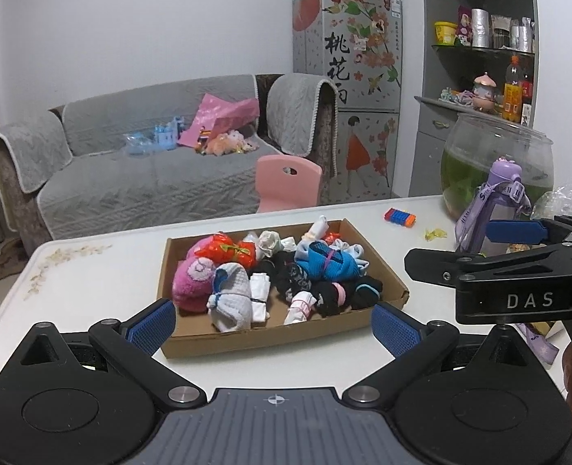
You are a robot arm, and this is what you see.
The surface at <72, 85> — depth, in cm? 134.4 cm
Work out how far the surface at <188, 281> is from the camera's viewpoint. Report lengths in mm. 382 mm
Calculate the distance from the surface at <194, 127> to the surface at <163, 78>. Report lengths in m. 0.419 m
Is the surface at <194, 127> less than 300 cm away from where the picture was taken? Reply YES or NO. YES
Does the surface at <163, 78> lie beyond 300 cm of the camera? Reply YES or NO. NO
